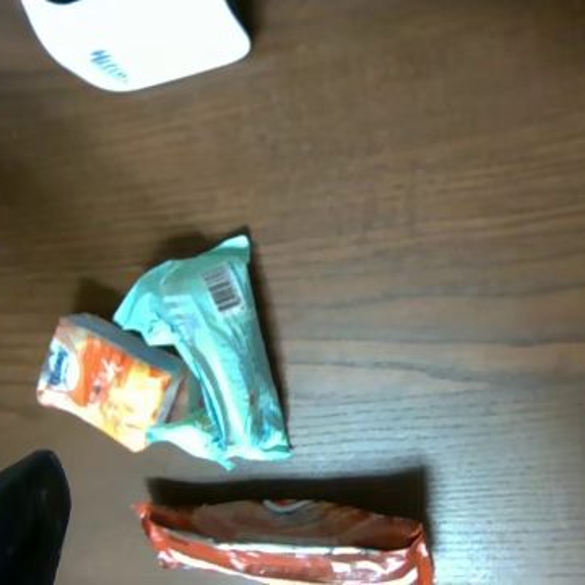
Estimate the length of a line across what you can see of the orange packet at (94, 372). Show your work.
Actual size: about 7.7 cm
Edges: (49, 349), (168, 411)
Apparent size = sqrt((168 - 49)^2 + (411 - 349)^2) = 134 px
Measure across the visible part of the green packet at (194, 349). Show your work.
Actual size: about 10.3 cm
Edges: (177, 261), (216, 460)
Apparent size = sqrt((216 - 177)^2 + (460 - 261)^2) = 203 px
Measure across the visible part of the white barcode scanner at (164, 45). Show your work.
Actual size: about 9.5 cm
Edges: (44, 45), (249, 45)
Apparent size = 249 - 44 = 205 px
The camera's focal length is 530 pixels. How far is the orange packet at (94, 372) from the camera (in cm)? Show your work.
Depth = focal length * actual size / apparent size = 530 * 7.7 / 134 = 30.5 cm
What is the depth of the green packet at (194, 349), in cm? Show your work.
Depth = focal length * actual size / apparent size = 530 * 10.3 / 203 = 26.9 cm
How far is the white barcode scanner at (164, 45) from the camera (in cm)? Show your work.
Depth = focal length * actual size / apparent size = 530 * 9.5 / 205 = 24.6 cm
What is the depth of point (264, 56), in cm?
27.7
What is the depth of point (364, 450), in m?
0.296
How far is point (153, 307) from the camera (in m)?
0.260
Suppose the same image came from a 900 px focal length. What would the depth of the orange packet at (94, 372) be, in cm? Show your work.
Depth = focal length * actual size / apparent size = 900 * 7.7 / 134 = 51.7 cm
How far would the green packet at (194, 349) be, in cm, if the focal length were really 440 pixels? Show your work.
Depth = focal length * actual size / apparent size = 440 * 10.3 / 203 = 22.3 cm
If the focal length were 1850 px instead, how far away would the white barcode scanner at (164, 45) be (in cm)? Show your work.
Depth = focal length * actual size / apparent size = 1850 * 9.5 / 205 = 85.7 cm
